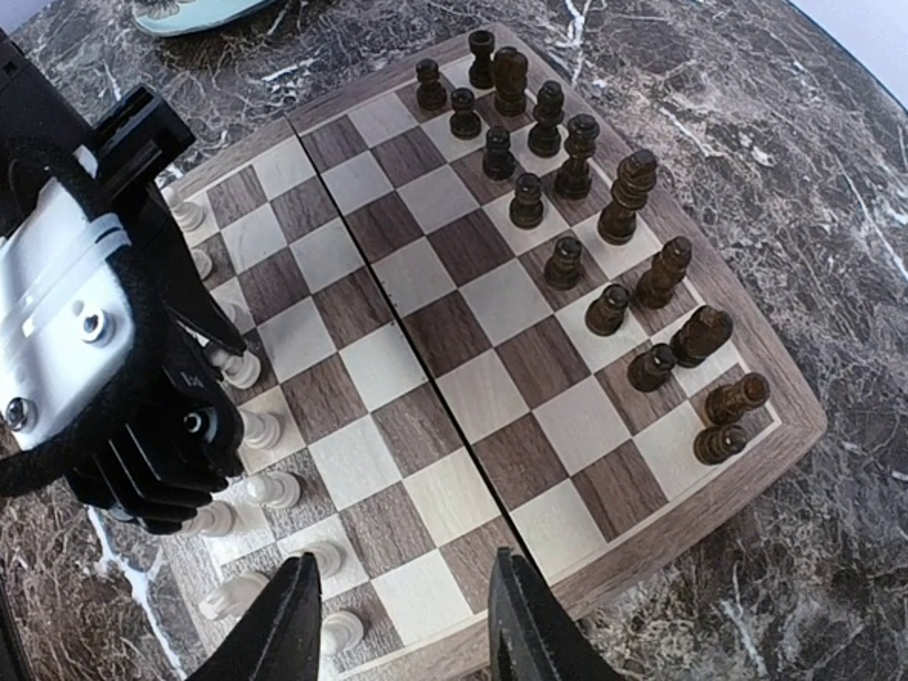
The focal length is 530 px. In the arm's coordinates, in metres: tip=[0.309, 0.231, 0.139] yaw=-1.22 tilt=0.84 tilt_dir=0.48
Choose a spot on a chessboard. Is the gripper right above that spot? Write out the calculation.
Chessboard: at (450, 401)
Spot straight below the gripper: (442, 549)
Error right in the image ≈ 0.004 m
Error up in the image ≈ 0.059 m
Image right, in the arm's axes = (cos(yaw), sin(yaw)) = (cos(-1.22), sin(-1.22)) = (0.344, -0.939)
Image up, in the arm's axes = (-sin(yaw), cos(yaw)) = (0.939, 0.344)
Move = error right * image right + error up * image up = 0.004 * (0.344, -0.939) + 0.059 * (0.939, 0.344) = (0.057, 0.017) m
Target = tip + move = (0.309, 0.231) + (0.057, 0.017) = (0.366, 0.248) m
Distance to move = sqrt(0.057^2 + 0.017^2) = 0.059 m
Lined up (within 0.02 m)? 0.059 >= 0.02, so no
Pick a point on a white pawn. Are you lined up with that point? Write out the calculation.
White pawn: at (344, 631)
Spot straight below the gripper: (442, 549)
Error right in the image ≈ -0.037 m
Error up in the image ≈ -0.033 m
Image right, in the arm's axes = (cos(yaw), sin(yaw)) = (cos(-1.22), sin(-1.22)) = (0.344, -0.939)
Image up, in the arm's axes = (-sin(yaw), cos(yaw)) = (0.939, 0.344)
Move = error right * image right + error up * image up = -0.037 * (0.344, -0.939) + (-0.033) * (0.939, 0.344) = (-0.044, 0.023) m
Target = tip + move = (0.309, 0.231) + (-0.044, 0.023) = (0.265, 0.254) m
Distance to move = sqrt((-0.044)^2 + 0.023^2) = 0.050 m
Lined up (within 0.02 m)? 0.050 >= 0.02, so no
